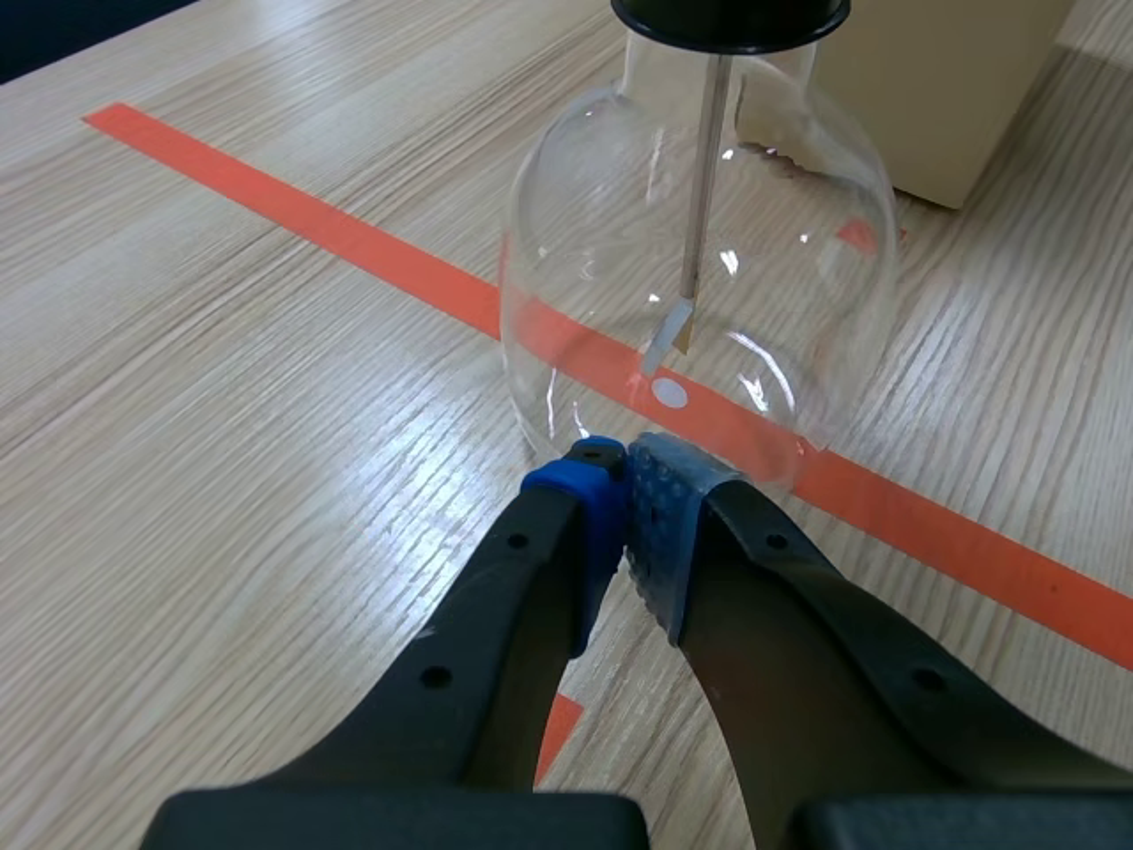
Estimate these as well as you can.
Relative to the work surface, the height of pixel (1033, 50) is 5.9 centimetres.
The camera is 16.6 centimetres above the work surface.
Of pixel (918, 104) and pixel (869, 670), pixel (918, 104) is lower.
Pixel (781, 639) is 7.4 centimetres above the work surface.
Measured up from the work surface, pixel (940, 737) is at 9.4 centimetres.
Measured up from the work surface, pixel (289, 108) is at 0.0 centimetres.
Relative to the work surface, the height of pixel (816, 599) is 8.2 centimetres.
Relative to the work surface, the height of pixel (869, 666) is 8.8 centimetres.
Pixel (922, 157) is 1.7 centimetres above the work surface.
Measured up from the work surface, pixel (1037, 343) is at 0.0 centimetres.
